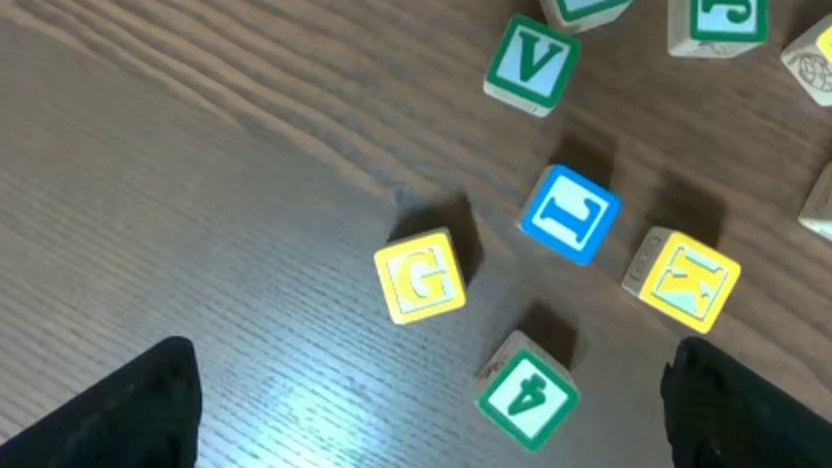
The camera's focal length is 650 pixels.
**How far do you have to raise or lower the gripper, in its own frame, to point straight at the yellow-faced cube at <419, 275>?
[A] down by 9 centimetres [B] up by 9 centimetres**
A

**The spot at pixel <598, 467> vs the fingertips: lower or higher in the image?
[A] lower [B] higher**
A

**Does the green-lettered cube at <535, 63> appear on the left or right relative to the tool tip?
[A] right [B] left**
A

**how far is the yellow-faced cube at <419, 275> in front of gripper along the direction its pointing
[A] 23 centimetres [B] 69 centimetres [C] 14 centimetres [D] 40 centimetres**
C

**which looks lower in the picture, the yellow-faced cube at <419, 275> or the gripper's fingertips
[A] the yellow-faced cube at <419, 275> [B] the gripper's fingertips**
B

